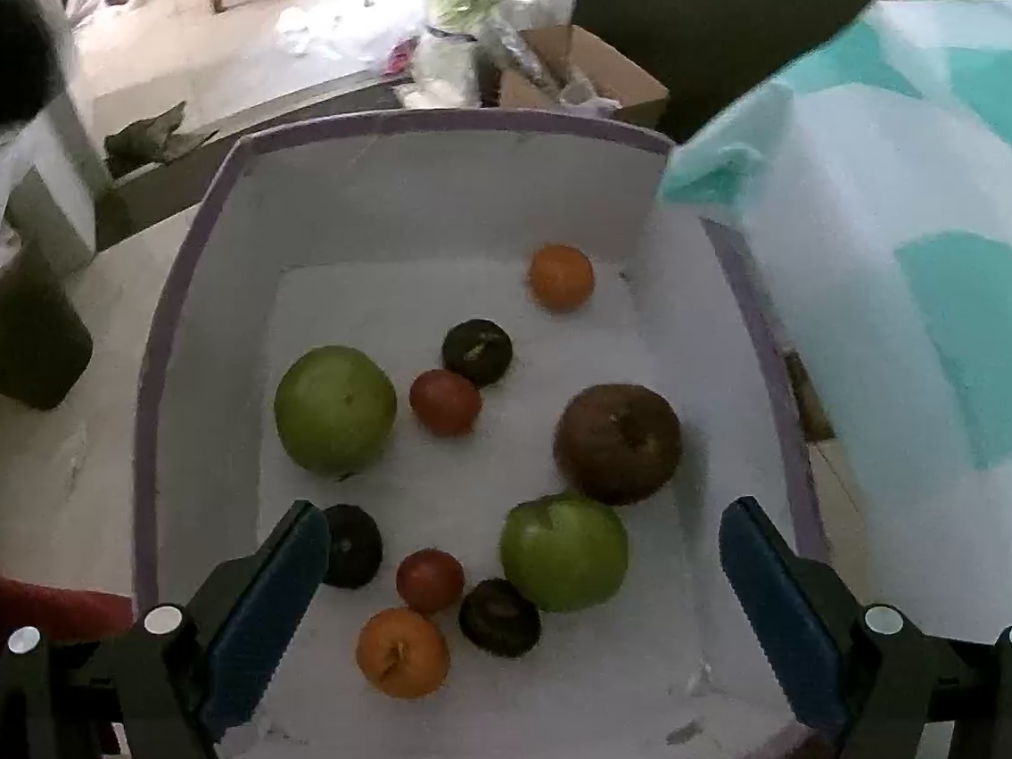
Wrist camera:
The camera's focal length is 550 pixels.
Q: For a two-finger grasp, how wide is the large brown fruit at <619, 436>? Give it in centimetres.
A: About 6.6 centimetres
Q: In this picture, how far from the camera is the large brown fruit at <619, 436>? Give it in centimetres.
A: About 26.5 centimetres
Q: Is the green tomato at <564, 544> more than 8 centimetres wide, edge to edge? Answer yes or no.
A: No
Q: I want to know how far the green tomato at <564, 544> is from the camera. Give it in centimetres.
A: About 23.9 centimetres
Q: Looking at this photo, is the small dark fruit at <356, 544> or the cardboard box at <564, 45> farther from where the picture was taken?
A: The cardboard box
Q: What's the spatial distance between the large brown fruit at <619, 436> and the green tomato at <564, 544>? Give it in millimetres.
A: About 60 millimetres
